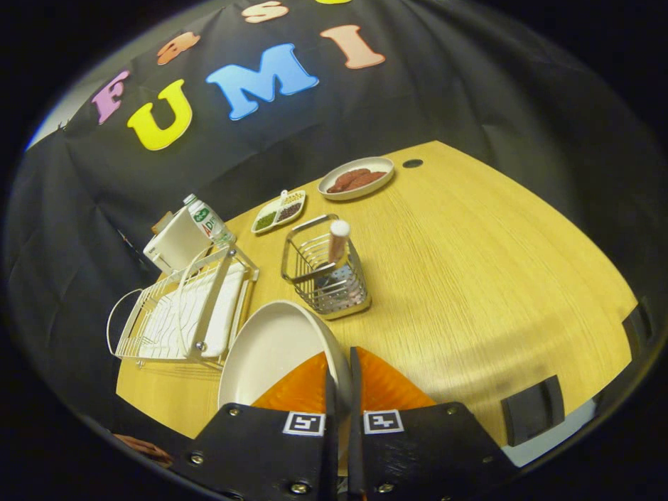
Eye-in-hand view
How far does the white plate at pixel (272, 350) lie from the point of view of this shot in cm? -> Roughly 21.1 centimeters.
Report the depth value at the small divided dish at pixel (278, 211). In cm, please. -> Looks like 61.0 centimeters.
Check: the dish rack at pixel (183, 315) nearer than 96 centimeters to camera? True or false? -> true
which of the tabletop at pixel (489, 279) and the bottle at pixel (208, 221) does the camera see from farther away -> The bottle, by depth.
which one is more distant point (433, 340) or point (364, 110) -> point (364, 110)
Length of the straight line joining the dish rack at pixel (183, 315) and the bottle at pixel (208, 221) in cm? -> It's about 27.8 centimeters.
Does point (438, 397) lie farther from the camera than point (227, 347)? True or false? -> false
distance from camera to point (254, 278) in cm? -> It's 42.1 centimeters away.
